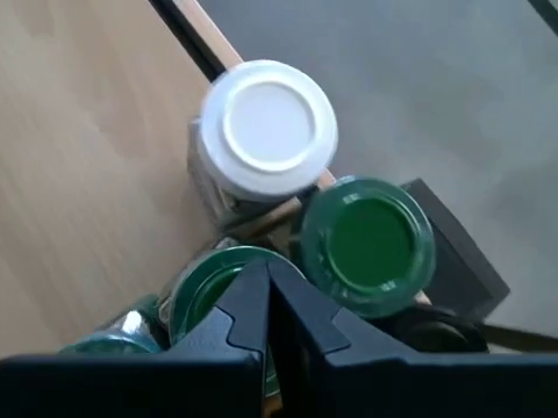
Q1. Suppose the green-lidded jar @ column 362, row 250 stays put and the green lid @ column 213, row 272 gets nudged away from it. Seen from the camera, does the green lid @ column 213, row 272 slide left or right?
A1. left

Q2. If this photo were mirrored top-to-bottom, would the white lid @ column 266, row 122 appear on the left or right of the green-lidded jar?
A2. left

Q3. If objects were handed over in order from the top of the image to the bottom, which of the green-lidded jar or the white lid @ column 266, row 122 would be handed over first?
A3. the white lid

